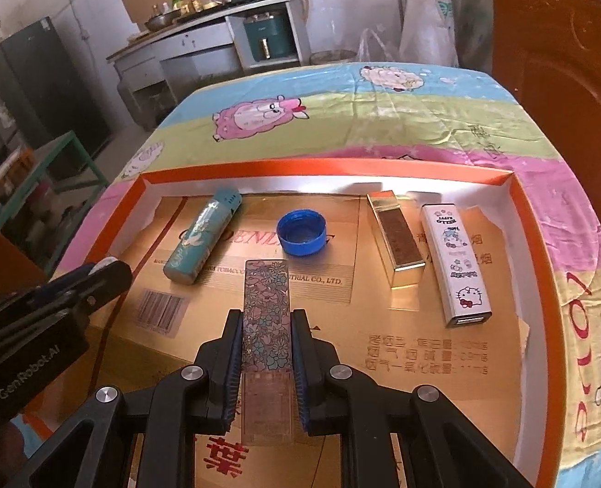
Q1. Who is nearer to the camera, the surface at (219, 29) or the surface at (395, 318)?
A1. surface at (395, 318)

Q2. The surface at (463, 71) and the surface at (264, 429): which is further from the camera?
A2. surface at (463, 71)

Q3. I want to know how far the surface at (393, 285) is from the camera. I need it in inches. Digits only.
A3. 5.8

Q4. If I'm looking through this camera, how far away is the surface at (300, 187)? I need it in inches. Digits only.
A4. 7.9

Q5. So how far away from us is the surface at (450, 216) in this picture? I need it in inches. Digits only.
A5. 6.3

